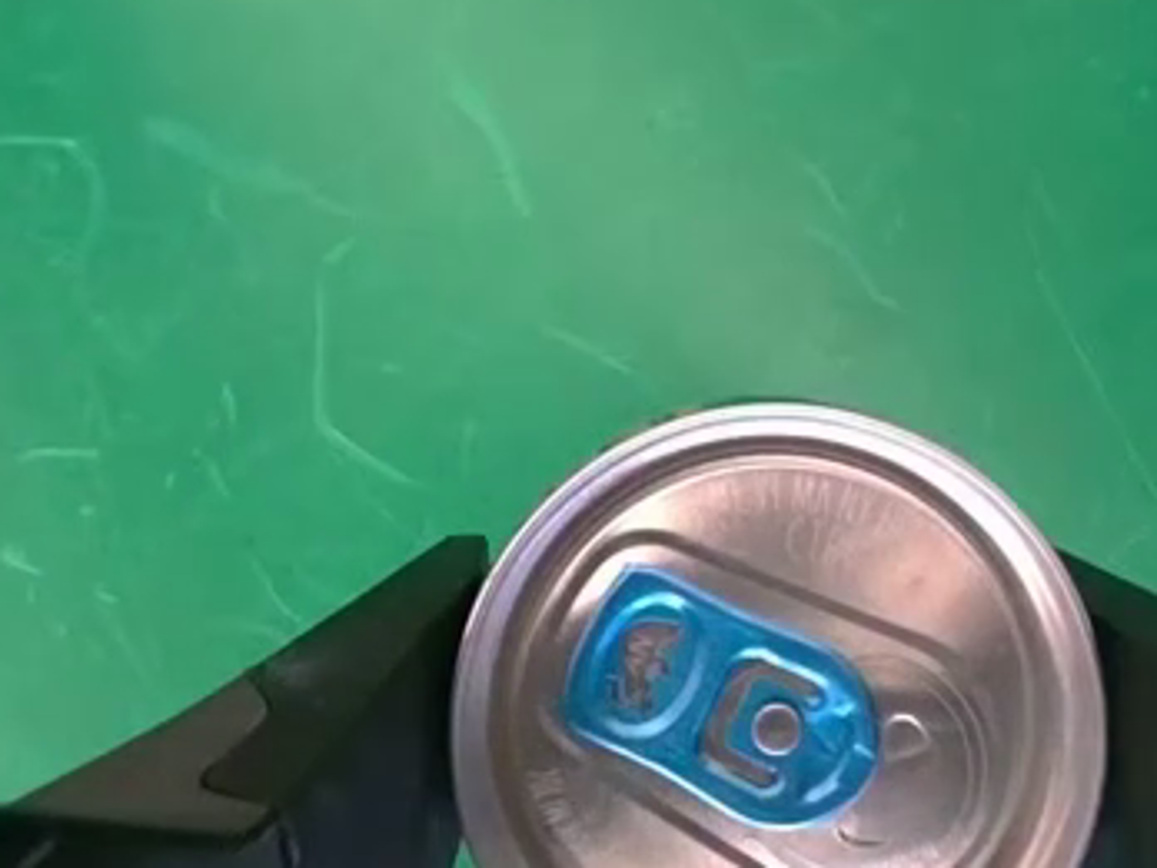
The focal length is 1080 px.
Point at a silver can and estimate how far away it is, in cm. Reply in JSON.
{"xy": [782, 690], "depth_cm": 8.9}
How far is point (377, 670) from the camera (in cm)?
7.5
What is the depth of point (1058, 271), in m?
0.225
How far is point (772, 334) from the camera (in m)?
0.225
